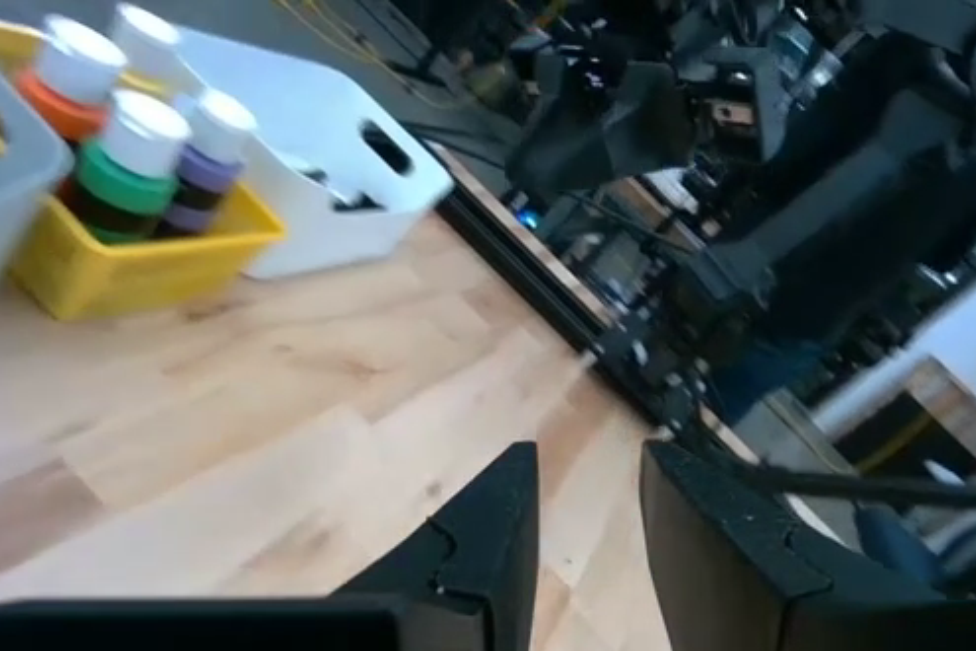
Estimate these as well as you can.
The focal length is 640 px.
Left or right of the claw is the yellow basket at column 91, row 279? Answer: Left.
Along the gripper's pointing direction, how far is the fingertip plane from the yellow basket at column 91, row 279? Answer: Roughly 16.0 cm.
